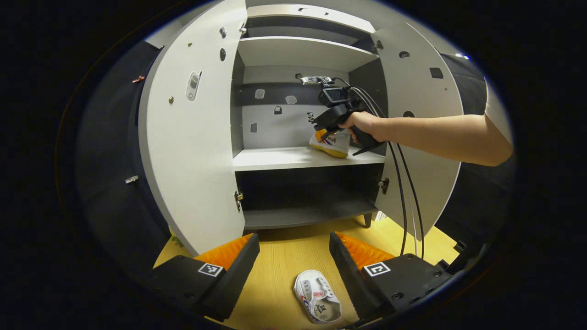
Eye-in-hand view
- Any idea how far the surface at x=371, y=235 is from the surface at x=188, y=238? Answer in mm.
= 571
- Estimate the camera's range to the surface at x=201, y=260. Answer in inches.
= 2.9
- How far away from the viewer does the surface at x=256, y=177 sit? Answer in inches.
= 24.1
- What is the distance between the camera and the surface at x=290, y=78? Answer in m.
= 0.525
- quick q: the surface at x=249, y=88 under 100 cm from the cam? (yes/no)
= yes
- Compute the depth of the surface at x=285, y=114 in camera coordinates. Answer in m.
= 0.577
